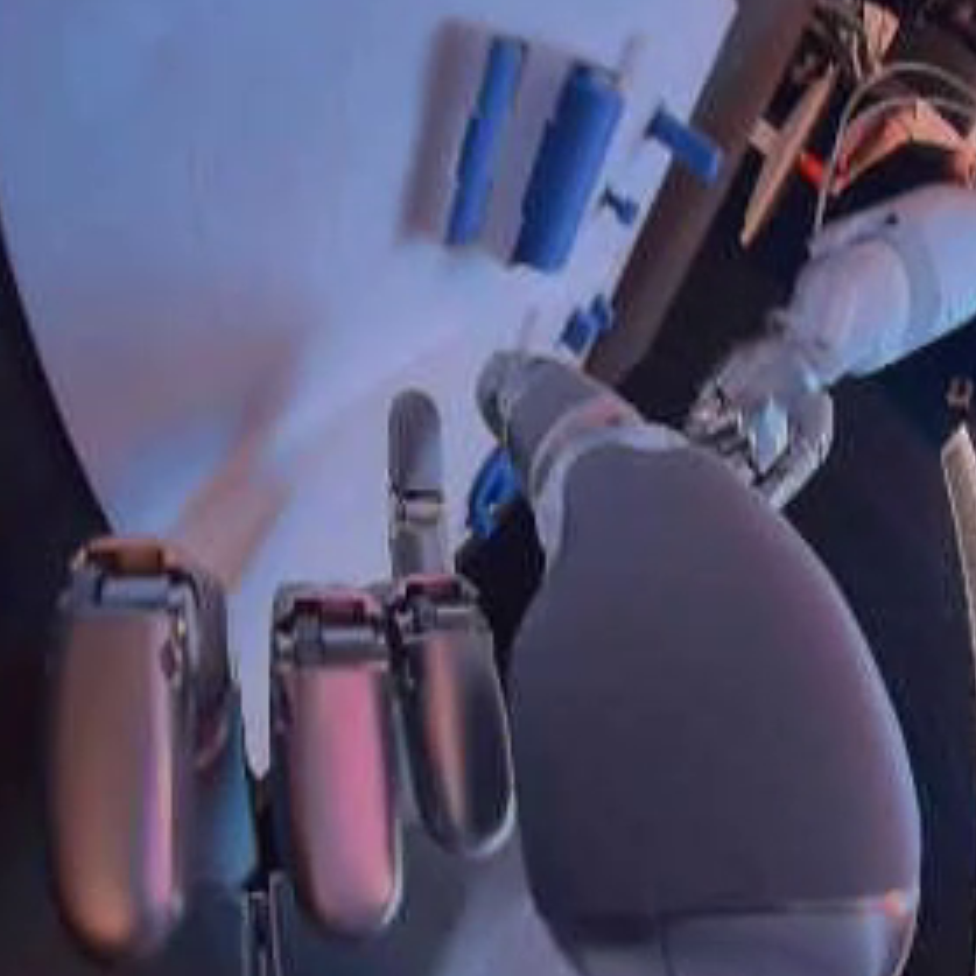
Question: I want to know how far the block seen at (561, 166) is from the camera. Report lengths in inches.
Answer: Looks like 5.5 in.

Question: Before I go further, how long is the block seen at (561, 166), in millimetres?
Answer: 63 mm or so.

